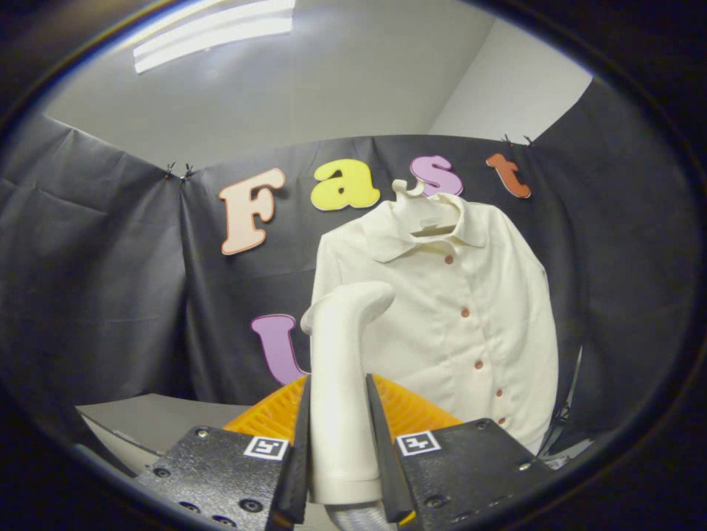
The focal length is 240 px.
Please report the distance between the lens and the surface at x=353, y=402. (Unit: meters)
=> 0.100
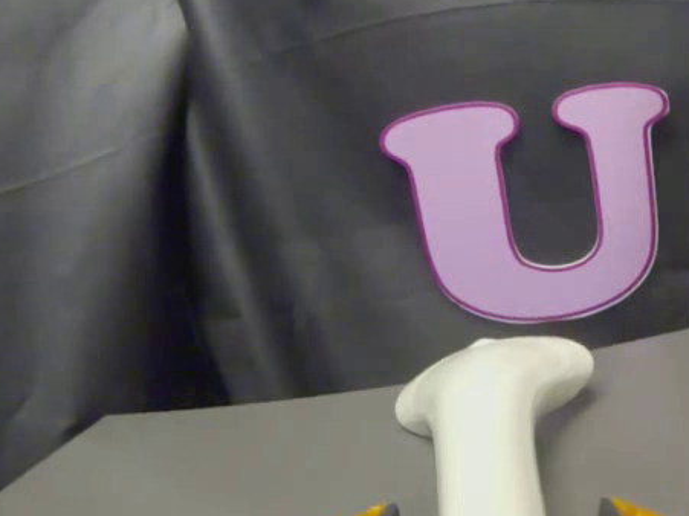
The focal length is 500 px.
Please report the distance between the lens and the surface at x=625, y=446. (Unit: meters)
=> 0.178
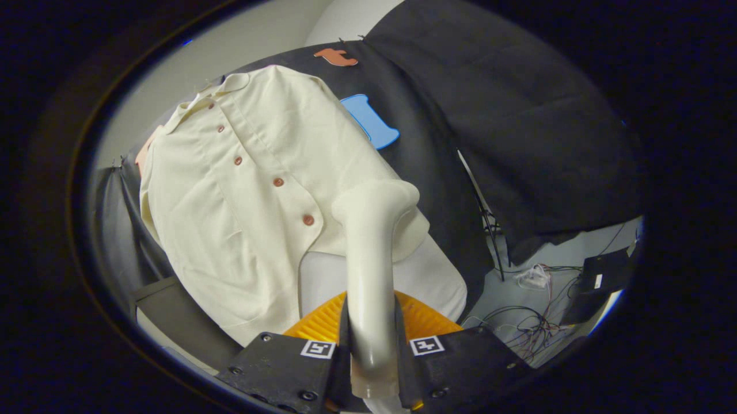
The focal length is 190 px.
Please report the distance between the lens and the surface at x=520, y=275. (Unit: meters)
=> 0.892
